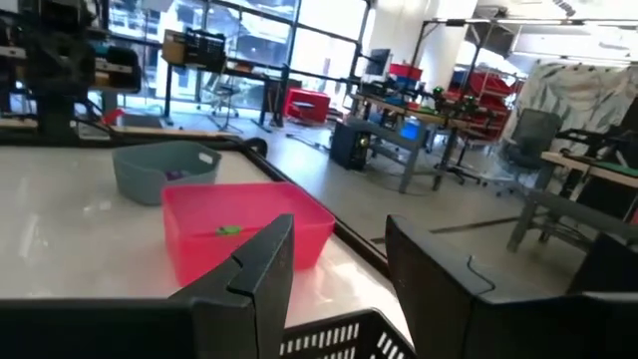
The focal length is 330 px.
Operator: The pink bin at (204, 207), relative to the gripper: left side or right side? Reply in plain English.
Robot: The pink bin at (204, 207) is positioned to the gripper's left.
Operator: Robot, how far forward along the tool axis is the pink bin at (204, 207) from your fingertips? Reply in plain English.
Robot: Along where the gripper points, the separation between its tips and the pink bin at (204, 207) is 0.285 m.
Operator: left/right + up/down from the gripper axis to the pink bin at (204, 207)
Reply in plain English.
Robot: The alignment correction needed for the pink bin at (204, 207) in the end effector's frame is 0.157 m to the left and 0.126 m down.
